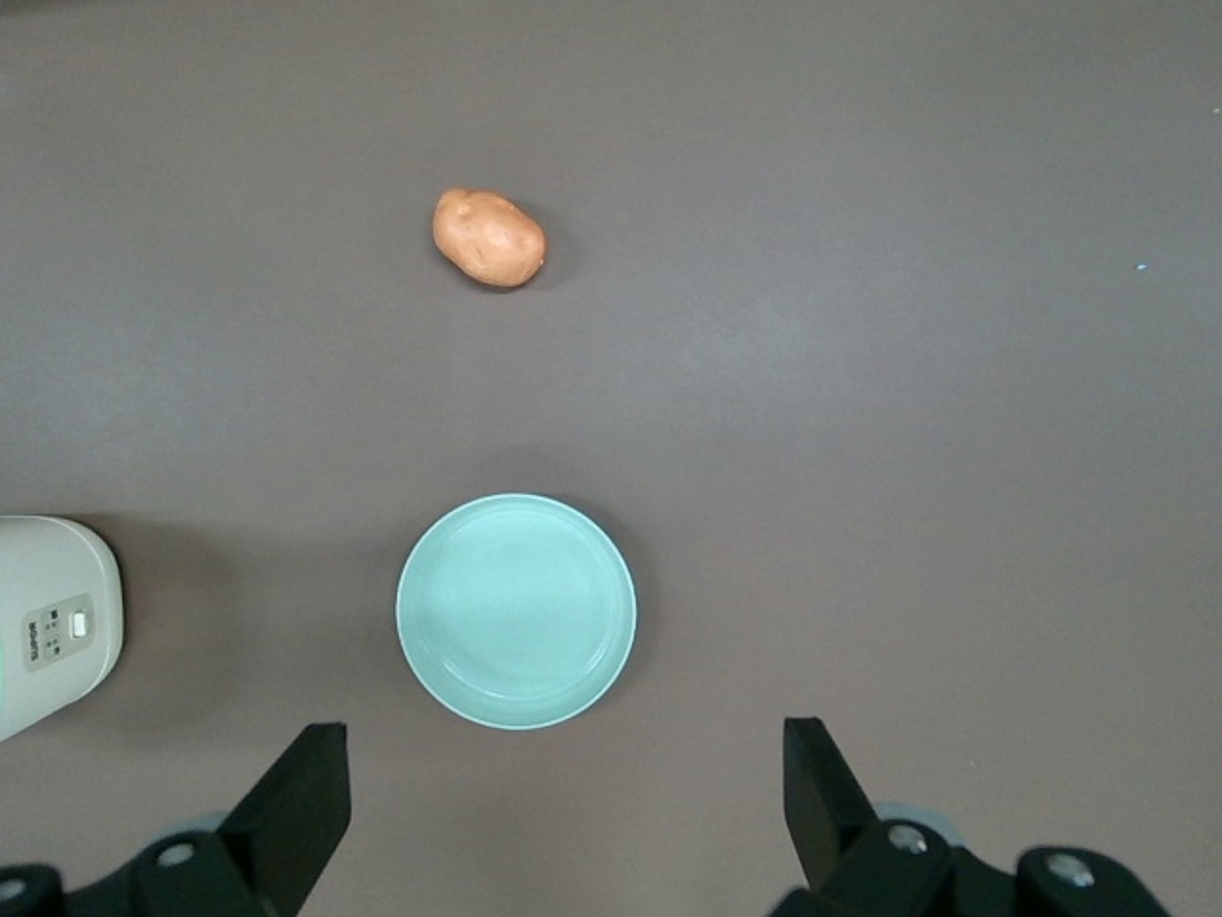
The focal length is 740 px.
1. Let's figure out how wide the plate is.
200 millimetres or so.
